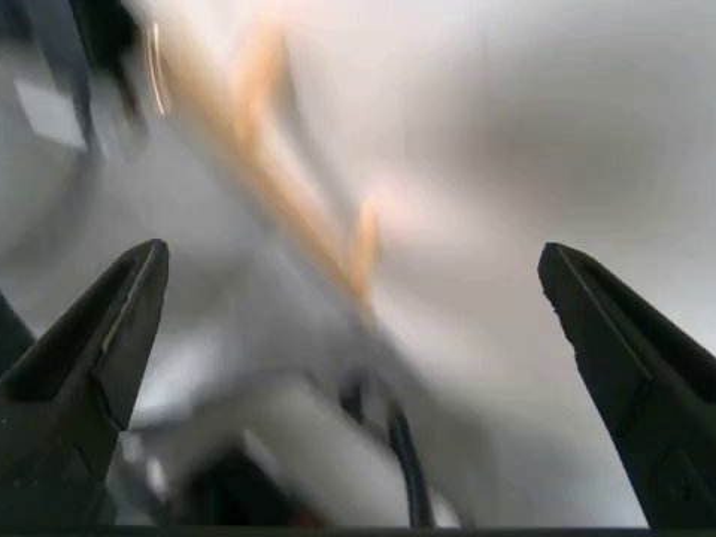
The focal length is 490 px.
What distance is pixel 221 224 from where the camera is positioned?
0.867 metres

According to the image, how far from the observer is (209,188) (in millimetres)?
810

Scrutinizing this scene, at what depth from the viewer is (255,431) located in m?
0.585

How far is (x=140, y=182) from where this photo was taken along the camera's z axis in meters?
0.723

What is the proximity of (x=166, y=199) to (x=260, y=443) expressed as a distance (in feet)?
1.373

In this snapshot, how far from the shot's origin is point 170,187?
2.497 ft

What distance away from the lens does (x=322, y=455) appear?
1.824 feet

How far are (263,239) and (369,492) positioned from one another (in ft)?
1.807

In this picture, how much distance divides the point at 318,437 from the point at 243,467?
9.8 cm

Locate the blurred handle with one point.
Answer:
[270,187]

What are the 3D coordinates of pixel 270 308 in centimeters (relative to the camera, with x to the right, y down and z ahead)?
(-17.2, 7.7, 94.6)

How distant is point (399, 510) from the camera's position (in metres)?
0.515

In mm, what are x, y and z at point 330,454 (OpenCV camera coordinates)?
(-32, 211, 555)

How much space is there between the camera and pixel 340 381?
82.8cm

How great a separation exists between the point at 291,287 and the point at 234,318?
13.4 cm
